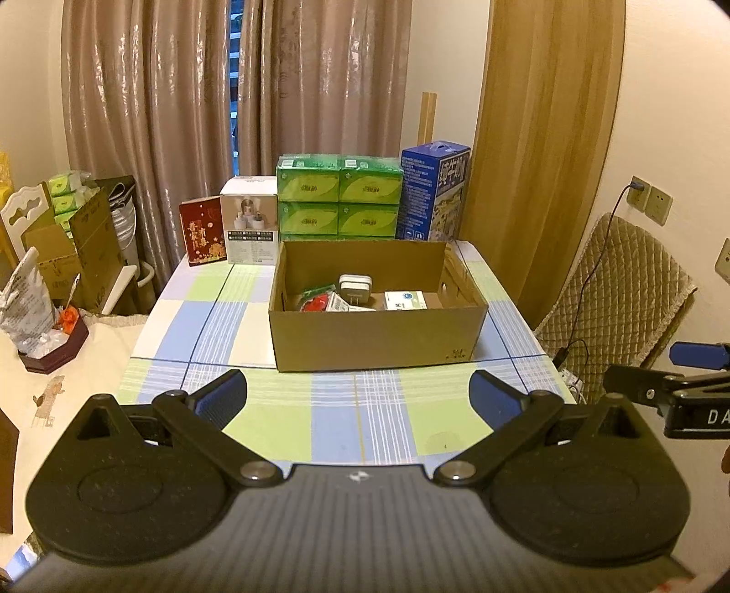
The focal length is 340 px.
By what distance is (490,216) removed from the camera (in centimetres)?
94.0

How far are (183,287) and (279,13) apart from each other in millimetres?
1351

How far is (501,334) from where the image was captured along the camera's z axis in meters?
0.655

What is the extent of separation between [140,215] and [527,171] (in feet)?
5.984

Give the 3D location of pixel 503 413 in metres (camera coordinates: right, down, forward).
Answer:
(0.047, 0.040, 0.099)

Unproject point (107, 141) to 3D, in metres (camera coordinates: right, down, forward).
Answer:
(-1.264, -0.752, 1.247)

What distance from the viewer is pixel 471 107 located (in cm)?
79.3

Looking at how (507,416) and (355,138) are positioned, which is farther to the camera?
(355,138)

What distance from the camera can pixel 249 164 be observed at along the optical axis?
1.533 metres

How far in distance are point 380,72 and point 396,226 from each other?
40.63 inches

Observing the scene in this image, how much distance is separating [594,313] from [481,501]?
109.8 centimetres

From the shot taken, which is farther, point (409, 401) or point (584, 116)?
point (584, 116)

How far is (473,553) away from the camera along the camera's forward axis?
0.125 ft

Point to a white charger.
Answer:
(355, 288)

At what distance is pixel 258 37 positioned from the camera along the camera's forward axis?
122.2 cm

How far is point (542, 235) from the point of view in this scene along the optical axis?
1001mm

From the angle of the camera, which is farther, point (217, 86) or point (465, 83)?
point (217, 86)

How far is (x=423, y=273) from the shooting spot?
719 millimetres
